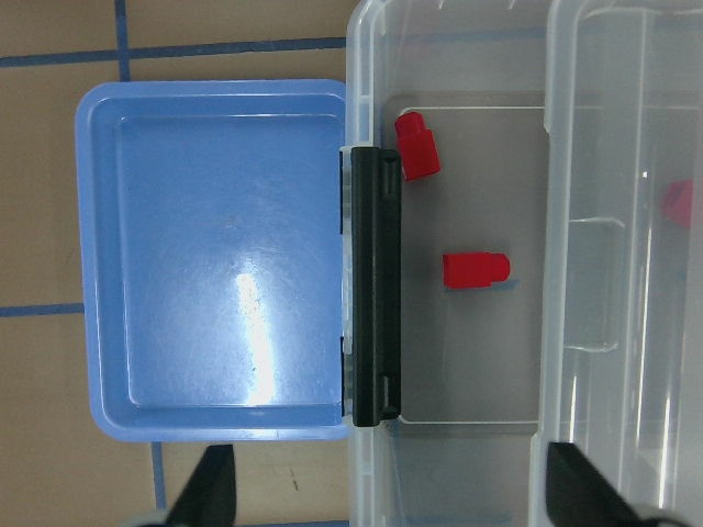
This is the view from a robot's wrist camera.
The object referred to as the black latch @ <375, 165> is roughly 176 millimetres long.
A gripper closing on the black latch @ <375, 165> needs an opening of about 31 millimetres.
